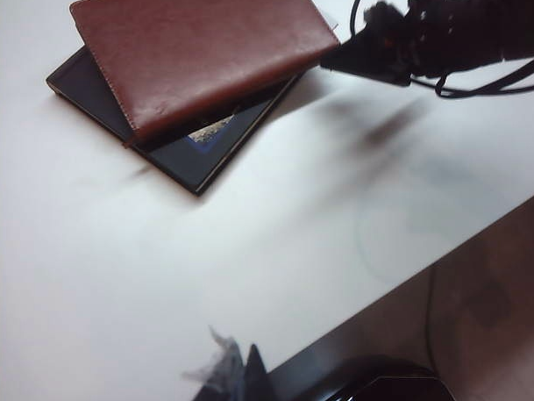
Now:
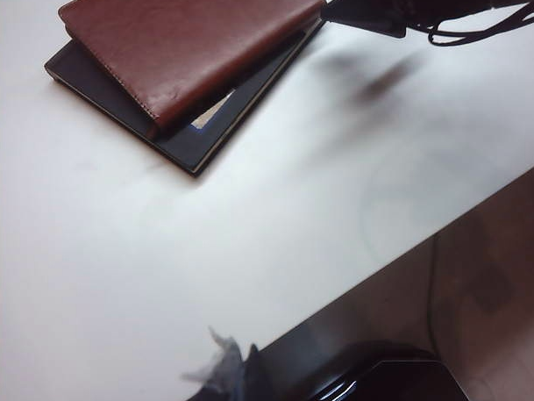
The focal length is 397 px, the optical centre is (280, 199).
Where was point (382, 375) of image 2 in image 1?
[380, 391]
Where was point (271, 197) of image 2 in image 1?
[274, 218]
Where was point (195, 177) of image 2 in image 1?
[198, 196]
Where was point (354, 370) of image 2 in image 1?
[352, 385]
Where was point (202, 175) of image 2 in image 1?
[205, 195]
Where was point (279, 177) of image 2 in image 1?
[283, 197]
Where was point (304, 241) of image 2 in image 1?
[308, 264]
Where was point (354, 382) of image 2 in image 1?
[351, 398]
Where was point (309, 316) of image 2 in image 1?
[312, 341]
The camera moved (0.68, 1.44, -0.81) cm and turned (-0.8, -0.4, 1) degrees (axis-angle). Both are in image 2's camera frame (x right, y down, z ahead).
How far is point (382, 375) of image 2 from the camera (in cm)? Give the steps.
Match in image 1: (380, 391)
Lens distortion: small
With the camera's turn undone = (380, 391) rotated by (0.8, 0.4, -1) degrees = (386, 383)
Parallax in y = 383 − 375 = 8 px, too small to triangulate
Estimated depth ≈ 95.1 cm
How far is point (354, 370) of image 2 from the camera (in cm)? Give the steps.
Match in image 1: (352, 385)
Lens distortion: small
With the camera's turn undone = (352, 385) rotated by (0.8, 0.4, -1) degrees = (358, 377)
Parallax in y = 377 − 370 = 7 px, too small to triangulate
Estimated depth ≈ 101.5 cm
